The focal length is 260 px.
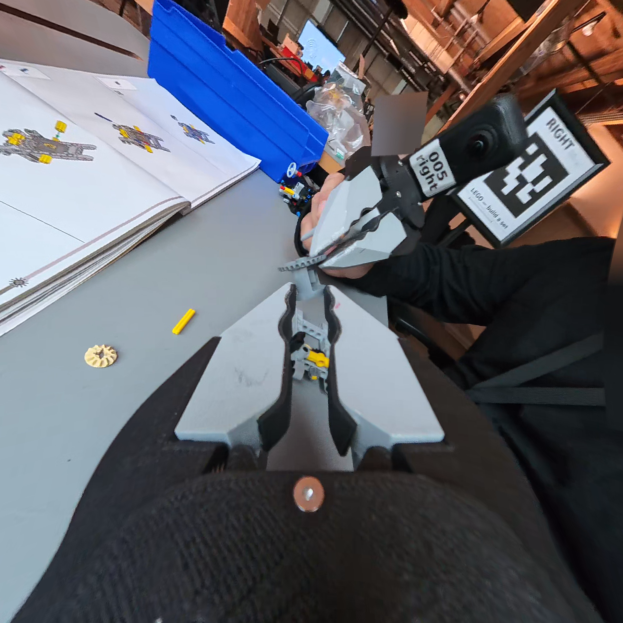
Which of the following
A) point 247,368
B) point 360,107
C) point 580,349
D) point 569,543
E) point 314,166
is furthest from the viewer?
point 360,107

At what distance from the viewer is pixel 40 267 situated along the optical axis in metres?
0.137

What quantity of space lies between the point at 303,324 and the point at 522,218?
0.838 meters

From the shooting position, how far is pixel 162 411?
0.069m

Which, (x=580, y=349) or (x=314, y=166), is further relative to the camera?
(x=314, y=166)

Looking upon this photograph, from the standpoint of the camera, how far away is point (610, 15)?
2946mm

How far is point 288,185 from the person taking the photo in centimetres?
45.1

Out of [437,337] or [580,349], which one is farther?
[437,337]

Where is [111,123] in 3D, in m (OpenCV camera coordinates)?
(-0.205, -0.193, 0.269)

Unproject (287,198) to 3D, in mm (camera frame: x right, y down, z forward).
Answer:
(-41, -194, 446)

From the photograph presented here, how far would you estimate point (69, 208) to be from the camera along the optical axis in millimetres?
169

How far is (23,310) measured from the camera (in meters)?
0.128

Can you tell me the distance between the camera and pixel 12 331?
12.1 centimetres

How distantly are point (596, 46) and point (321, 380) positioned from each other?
19.427ft

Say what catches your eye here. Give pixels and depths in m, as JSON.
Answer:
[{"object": "tan bevel gear", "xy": [100, 355], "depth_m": 0.136}, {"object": "blue bin", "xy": [229, 91], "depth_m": 0.414}, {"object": "yellow axle", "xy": [183, 321], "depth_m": 0.175}, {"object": "open instruction booklet", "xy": [84, 189], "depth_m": 0.185}, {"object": "dark grey toothed gear", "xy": [300, 263], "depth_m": 0.146}, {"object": "grey lego assembly", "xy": [308, 350], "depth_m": 0.203}]

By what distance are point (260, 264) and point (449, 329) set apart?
7.246 ft

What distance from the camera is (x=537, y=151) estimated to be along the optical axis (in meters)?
0.685

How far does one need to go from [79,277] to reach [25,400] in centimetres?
7.5
